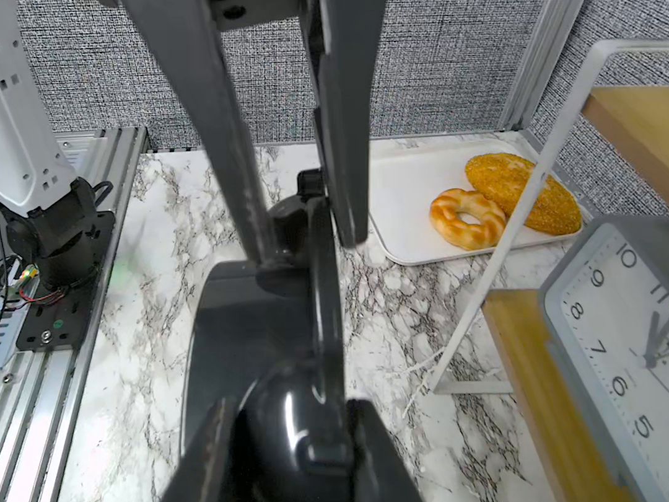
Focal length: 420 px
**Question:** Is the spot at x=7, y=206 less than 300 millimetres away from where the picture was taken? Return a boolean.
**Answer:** false

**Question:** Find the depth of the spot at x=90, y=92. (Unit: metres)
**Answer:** The depth is 0.674 metres.

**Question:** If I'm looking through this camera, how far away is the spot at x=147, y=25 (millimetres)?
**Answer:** Around 78 millimetres.

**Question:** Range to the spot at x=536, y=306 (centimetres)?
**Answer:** The camera is 35.6 centimetres from the spot at x=536, y=306.

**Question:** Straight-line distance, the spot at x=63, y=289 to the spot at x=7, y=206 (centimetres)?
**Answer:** I get 12.9 centimetres.

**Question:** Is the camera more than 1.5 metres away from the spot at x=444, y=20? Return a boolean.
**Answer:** false

